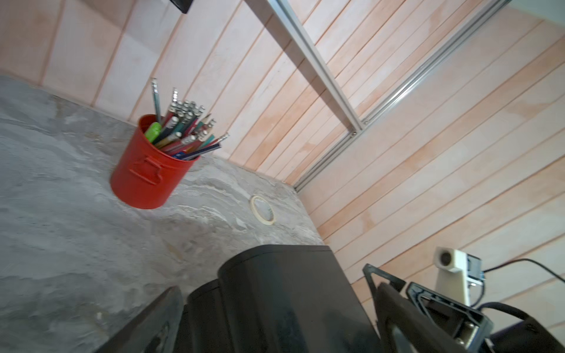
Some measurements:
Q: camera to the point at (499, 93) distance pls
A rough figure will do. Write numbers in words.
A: Sixty centimetres
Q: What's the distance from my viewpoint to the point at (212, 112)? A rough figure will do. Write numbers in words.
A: Fifty-three centimetres
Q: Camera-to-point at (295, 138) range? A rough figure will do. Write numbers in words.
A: Seventy-three centimetres
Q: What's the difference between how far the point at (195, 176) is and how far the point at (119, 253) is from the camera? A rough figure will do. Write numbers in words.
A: Twenty centimetres
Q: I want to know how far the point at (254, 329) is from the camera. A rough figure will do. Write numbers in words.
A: Fifteen centimetres
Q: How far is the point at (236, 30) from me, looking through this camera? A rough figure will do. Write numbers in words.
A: Forty-three centimetres
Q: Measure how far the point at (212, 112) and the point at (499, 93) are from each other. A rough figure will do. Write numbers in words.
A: Eighty-six centimetres
